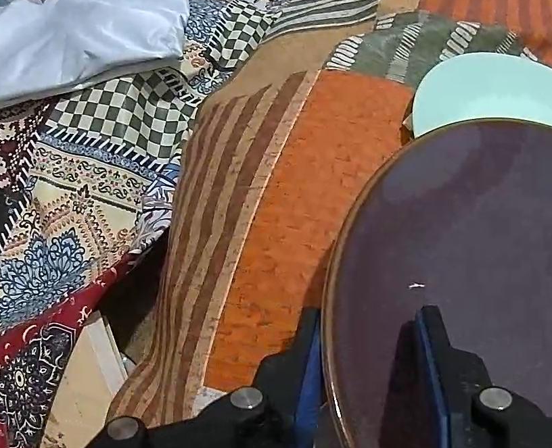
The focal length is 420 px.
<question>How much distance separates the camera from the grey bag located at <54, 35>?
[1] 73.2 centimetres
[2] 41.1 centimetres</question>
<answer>2</answer>
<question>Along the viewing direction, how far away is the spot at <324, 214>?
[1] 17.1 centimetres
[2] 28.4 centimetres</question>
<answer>1</answer>
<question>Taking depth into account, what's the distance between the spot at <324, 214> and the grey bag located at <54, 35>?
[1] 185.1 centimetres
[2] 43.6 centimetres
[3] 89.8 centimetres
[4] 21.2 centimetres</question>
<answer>2</answer>
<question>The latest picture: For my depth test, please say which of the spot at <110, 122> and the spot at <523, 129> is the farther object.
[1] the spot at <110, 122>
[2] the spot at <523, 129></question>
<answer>1</answer>
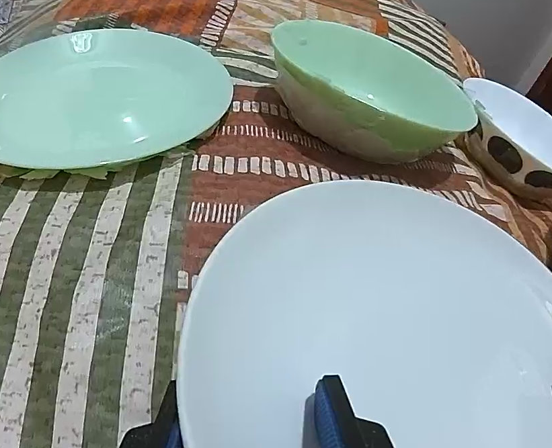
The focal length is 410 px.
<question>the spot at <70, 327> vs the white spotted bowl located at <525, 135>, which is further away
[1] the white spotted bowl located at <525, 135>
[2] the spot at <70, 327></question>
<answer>1</answer>
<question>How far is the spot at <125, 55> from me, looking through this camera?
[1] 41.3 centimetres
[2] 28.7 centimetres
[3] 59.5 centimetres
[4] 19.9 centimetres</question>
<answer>2</answer>
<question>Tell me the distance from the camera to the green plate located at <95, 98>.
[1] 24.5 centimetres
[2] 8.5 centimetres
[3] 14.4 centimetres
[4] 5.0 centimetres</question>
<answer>1</answer>
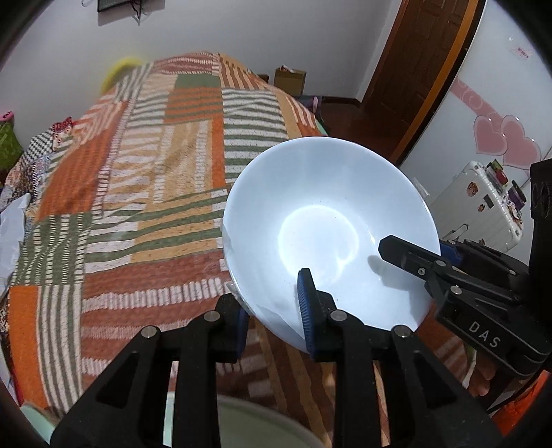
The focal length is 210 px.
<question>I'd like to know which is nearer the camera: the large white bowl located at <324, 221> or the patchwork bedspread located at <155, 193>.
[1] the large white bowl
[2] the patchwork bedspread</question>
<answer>1</answer>
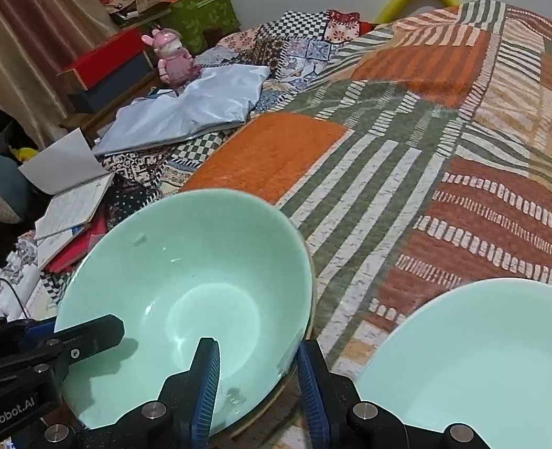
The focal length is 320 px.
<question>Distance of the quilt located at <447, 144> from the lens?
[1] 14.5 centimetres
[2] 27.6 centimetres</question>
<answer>2</answer>
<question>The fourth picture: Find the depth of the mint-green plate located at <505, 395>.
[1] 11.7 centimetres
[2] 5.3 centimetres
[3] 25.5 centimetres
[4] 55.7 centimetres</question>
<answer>1</answer>
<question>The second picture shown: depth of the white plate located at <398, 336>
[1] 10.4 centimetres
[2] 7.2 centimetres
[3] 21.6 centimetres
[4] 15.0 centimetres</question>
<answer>4</answer>
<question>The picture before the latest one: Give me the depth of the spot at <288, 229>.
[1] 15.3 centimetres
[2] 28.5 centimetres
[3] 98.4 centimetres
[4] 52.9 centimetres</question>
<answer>1</answer>
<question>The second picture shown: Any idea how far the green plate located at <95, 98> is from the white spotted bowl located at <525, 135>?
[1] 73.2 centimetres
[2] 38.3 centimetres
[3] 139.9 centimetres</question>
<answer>2</answer>
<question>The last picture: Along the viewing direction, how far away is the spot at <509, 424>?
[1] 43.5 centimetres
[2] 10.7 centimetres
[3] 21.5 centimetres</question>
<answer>2</answer>
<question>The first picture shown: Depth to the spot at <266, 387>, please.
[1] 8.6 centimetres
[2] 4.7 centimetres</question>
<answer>1</answer>
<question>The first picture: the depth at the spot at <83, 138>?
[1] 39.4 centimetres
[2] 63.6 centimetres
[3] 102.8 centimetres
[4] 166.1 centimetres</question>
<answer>1</answer>
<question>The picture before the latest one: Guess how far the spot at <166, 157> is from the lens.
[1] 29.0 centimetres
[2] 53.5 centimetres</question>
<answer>1</answer>
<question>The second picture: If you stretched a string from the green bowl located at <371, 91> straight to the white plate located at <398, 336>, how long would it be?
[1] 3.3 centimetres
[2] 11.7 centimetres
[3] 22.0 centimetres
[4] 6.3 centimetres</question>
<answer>3</answer>
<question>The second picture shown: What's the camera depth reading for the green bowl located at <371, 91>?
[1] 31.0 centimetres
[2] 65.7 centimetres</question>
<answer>1</answer>
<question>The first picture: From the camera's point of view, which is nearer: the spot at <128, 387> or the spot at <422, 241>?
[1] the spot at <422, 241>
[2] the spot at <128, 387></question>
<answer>1</answer>
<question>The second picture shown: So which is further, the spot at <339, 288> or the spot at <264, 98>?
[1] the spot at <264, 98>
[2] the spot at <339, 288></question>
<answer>1</answer>
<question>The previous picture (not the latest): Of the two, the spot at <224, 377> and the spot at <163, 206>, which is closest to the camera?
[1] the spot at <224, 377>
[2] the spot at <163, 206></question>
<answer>1</answer>
